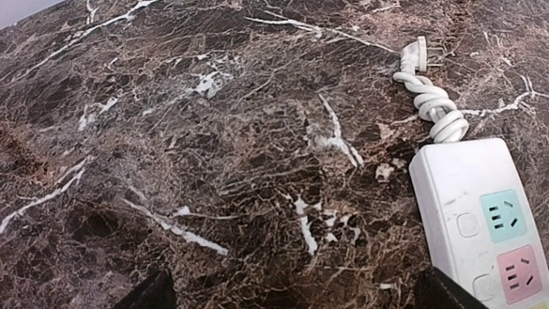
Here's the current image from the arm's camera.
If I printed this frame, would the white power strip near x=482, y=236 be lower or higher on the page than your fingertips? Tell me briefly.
In the frame, the white power strip near x=482, y=236 appears higher than the fingertips.
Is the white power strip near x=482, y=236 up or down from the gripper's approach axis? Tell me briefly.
You'd move down.
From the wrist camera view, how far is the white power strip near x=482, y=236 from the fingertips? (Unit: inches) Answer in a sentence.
The white power strip near x=482, y=236 is located 5.5 inches from the end effector's fingertips.
